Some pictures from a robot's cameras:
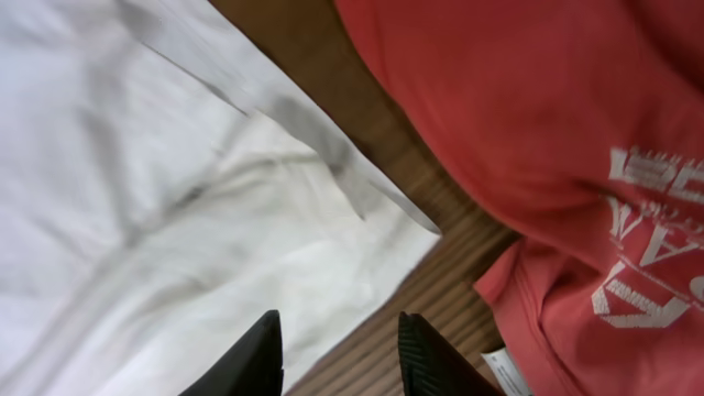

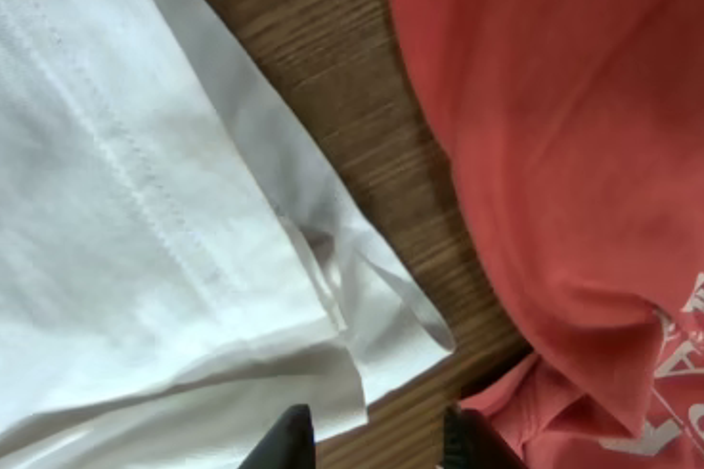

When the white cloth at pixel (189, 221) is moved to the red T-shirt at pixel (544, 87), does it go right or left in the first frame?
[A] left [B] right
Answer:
[B] right
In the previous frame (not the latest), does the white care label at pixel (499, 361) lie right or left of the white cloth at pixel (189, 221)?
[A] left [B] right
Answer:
[B] right
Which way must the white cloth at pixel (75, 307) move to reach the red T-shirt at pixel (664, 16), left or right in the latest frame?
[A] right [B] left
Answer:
[A] right
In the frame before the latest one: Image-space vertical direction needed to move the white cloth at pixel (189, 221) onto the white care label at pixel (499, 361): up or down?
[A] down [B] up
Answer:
[A] down
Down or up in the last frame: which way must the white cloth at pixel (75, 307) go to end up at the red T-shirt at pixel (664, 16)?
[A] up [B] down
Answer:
[A] up
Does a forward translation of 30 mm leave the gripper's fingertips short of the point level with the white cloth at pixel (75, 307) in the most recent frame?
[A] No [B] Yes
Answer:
[B] Yes
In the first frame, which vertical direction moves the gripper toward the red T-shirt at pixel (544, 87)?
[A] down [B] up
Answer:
[B] up
